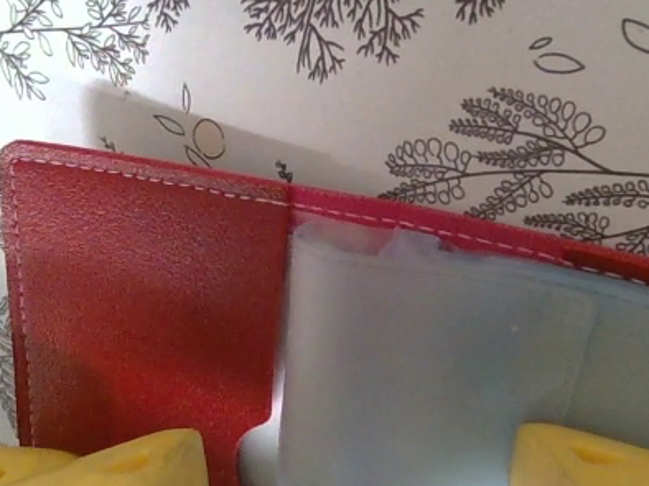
How far apart are the red card holder at column 135, row 294 and point column 348, row 414 in real space, point to point? [centimetres] Don't use digits.
Answer: four centimetres
Is point column 341, row 0 more remote from the camera than the red card holder at column 135, row 294?
Answer: nope
How far back from the lens is point column 394, row 224? [centimetres] Don't use digits.
Answer: ten centimetres
